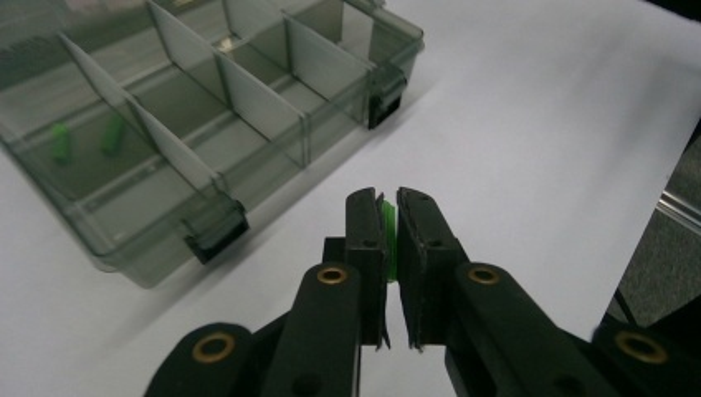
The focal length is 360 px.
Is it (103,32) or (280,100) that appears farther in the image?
(103,32)

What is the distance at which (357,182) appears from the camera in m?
0.198

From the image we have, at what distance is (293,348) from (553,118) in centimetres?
24.7

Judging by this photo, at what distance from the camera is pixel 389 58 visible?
19.1 centimetres

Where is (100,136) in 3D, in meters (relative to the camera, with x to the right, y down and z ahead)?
(-0.114, -0.028, 0.161)

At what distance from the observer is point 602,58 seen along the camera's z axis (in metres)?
0.280

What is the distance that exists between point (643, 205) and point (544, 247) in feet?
0.245

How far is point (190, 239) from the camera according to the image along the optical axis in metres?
0.143

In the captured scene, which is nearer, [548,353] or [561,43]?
[548,353]

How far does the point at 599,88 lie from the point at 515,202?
0.446 feet

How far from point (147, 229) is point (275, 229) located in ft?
0.203

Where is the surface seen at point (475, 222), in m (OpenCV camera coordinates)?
(0.066, 0.013, 0.191)

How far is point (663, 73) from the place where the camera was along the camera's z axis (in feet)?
0.905

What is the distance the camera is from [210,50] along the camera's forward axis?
186 millimetres

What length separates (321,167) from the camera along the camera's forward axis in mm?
201

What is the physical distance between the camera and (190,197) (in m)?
0.136

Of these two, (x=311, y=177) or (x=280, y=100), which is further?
(x=311, y=177)

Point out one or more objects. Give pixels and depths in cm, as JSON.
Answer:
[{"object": "open organiser box", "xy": [207, 124], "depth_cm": 20.8}]
